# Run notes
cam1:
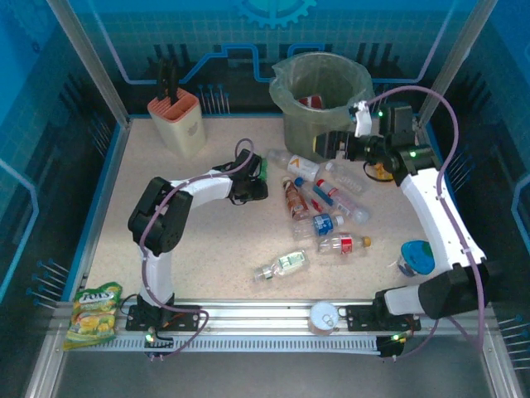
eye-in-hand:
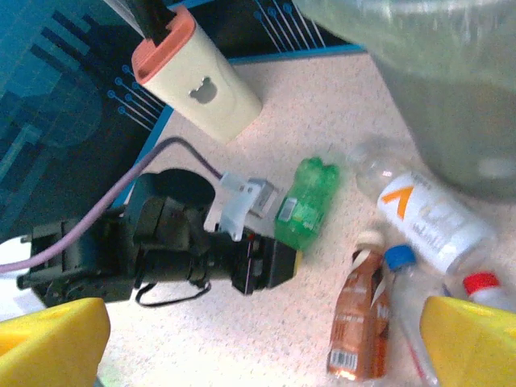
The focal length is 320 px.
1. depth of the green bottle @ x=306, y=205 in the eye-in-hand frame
41.1 cm
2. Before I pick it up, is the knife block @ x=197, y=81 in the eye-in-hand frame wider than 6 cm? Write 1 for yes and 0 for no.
1
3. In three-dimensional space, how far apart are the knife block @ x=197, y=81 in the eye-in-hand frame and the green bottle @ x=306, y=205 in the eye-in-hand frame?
27.8 cm
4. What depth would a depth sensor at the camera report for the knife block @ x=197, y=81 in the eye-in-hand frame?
51.4 cm
